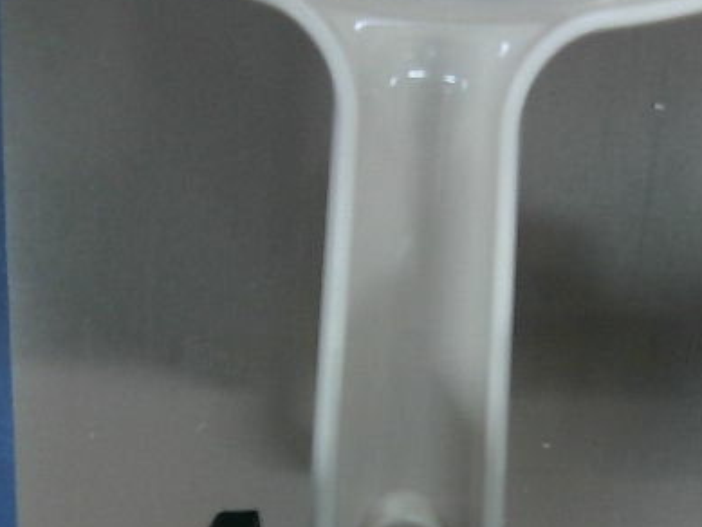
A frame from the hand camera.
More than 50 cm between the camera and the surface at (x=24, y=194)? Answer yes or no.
no

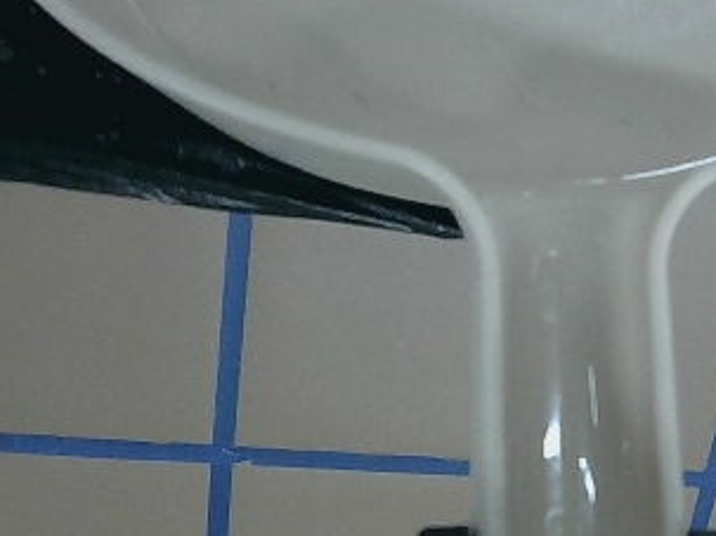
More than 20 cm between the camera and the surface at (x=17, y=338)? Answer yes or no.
yes

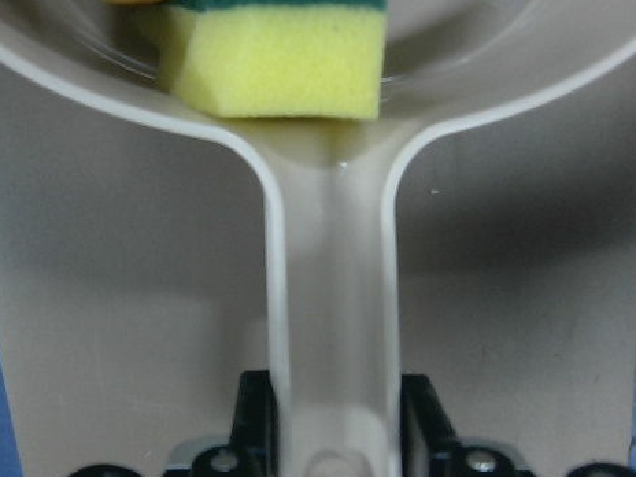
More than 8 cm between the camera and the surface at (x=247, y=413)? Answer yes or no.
yes

